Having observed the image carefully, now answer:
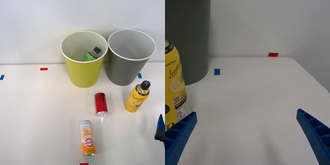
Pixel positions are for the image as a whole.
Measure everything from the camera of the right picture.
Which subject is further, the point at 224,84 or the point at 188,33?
the point at 224,84

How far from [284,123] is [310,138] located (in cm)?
20.2

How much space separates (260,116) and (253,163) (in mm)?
103

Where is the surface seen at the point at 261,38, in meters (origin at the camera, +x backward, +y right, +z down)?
(-0.518, 0.056, -0.173)

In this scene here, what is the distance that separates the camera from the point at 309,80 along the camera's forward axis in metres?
0.466

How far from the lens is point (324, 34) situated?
0.550 metres

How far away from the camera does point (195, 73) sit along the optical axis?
0.369 meters

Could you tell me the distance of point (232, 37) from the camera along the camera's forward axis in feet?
1.606

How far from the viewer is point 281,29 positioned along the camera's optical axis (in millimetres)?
510

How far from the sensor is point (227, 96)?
0.357 metres

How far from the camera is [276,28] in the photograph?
50.4 cm

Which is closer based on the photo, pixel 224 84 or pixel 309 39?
pixel 224 84

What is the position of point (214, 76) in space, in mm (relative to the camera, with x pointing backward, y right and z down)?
(-421, -103, -18)

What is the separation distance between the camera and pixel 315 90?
42.1 centimetres

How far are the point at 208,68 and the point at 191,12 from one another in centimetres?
21.2

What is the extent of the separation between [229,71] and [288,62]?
257 mm

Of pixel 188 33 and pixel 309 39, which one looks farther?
pixel 309 39
